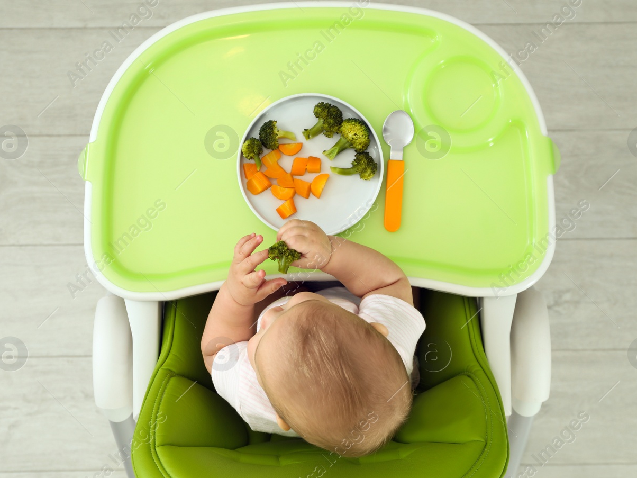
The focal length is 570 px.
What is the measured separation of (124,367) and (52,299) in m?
0.63

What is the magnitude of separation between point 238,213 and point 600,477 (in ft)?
3.76

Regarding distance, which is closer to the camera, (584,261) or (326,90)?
(326,90)

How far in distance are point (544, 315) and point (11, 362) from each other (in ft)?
3.87

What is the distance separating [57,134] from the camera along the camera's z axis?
1356mm

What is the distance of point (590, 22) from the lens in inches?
54.5

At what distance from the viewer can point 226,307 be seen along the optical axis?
0.78m

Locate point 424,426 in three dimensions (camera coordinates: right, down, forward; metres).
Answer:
(0.13, 0.24, 0.72)

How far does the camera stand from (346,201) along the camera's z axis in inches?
31.3

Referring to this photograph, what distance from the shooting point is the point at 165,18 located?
1.37 metres

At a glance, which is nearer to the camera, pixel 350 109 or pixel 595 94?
pixel 350 109

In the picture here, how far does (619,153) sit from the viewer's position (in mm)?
1367

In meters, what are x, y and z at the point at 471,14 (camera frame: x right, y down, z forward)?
(0.37, -0.54, 1.38)

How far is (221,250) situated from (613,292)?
1019 millimetres

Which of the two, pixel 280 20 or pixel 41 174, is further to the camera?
pixel 41 174

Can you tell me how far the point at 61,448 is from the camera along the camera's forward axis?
52.7 inches

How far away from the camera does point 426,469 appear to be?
1.96ft

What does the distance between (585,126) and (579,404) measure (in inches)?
26.3

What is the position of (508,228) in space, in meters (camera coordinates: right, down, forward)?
(0.27, -0.01, 0.80)

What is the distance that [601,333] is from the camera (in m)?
1.36

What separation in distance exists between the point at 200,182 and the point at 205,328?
0.21 metres
